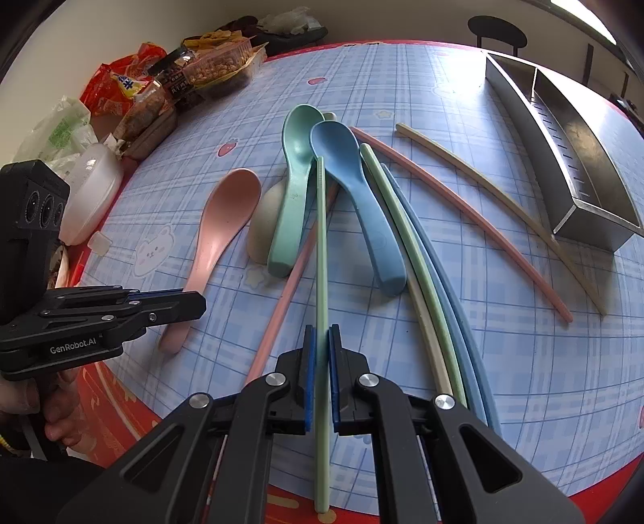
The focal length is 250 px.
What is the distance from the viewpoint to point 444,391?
0.099 meters

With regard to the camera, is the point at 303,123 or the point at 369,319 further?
the point at 303,123

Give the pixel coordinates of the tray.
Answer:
[571,161]

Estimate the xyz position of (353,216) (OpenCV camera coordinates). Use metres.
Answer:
(0.022, -0.034, 0.160)

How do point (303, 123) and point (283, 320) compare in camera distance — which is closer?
point (283, 320)

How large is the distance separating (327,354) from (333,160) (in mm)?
135

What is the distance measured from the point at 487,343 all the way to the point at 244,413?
12.0cm

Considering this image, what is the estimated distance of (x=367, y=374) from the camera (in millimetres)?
83

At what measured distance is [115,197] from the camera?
1.039 ft

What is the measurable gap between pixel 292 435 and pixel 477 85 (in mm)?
397

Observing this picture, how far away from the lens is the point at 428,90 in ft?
0.688

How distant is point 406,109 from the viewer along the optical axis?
0.657ft

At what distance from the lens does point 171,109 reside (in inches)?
12.32

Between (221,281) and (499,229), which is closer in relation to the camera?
(499,229)

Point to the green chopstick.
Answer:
[320, 258]

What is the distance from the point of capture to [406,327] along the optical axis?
123 millimetres

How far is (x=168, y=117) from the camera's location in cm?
31.7

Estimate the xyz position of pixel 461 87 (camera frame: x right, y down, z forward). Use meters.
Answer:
(0.170, -0.216, 0.202)

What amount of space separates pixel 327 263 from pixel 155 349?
0.154 m

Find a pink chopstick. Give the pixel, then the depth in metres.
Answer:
(281, 306), 0.143 metres
